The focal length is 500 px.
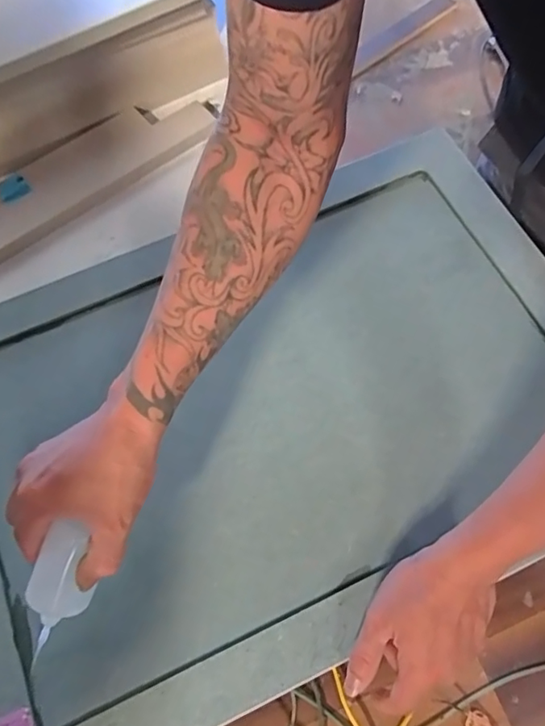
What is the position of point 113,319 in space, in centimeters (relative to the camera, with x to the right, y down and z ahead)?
(-17.0, -4.5, 56.8)

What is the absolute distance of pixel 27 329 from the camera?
0.564m

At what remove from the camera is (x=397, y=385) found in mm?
489

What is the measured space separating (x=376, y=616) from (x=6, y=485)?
0.368m

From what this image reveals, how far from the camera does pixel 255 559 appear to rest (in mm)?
434

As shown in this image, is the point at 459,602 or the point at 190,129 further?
the point at 190,129

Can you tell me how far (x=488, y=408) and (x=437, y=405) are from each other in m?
0.050

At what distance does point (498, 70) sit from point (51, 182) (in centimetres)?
172.0

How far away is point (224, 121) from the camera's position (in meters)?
0.360

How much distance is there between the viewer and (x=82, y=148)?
723 millimetres

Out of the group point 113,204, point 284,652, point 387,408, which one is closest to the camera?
point 284,652

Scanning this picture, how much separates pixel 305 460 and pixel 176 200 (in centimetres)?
40.1

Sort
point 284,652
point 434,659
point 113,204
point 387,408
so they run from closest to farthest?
point 434,659, point 284,652, point 387,408, point 113,204

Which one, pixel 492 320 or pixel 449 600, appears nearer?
pixel 449 600

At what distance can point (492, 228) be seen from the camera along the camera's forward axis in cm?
56.0

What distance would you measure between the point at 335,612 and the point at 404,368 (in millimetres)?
240

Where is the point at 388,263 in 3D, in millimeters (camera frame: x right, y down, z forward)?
(130, -108, 553)

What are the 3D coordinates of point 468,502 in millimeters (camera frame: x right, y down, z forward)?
(179, 127, 432)

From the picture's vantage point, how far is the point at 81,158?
0.717m

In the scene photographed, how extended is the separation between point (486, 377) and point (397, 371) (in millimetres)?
89

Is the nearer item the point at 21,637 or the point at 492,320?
the point at 21,637

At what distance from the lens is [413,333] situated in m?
0.514

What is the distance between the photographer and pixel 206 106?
0.756 metres
